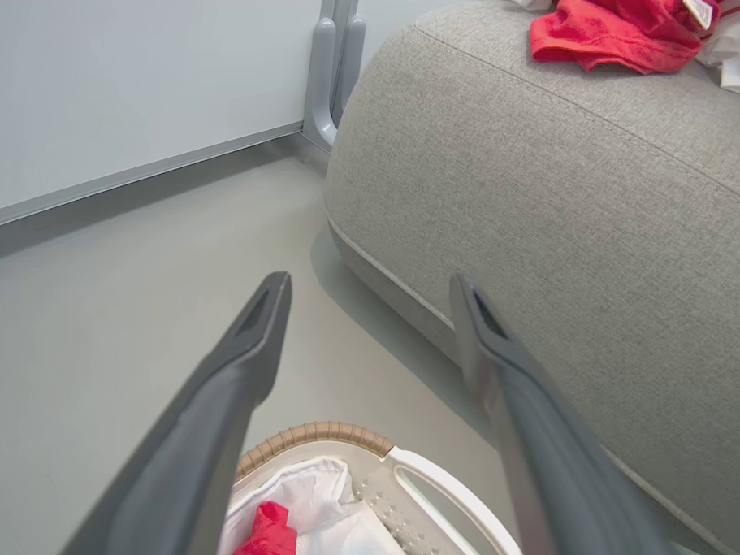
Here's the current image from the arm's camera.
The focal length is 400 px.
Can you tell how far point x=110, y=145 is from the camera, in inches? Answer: 17 inches from the camera.
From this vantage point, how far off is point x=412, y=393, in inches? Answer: It's about 18 inches away.
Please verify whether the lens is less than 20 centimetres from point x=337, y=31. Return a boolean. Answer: False
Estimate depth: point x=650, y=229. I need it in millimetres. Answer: The camera is 250 millimetres from point x=650, y=229.
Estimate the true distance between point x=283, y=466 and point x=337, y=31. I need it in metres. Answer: Roughly 0.60 metres in a straight line.
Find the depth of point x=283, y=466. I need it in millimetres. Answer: 253 millimetres.
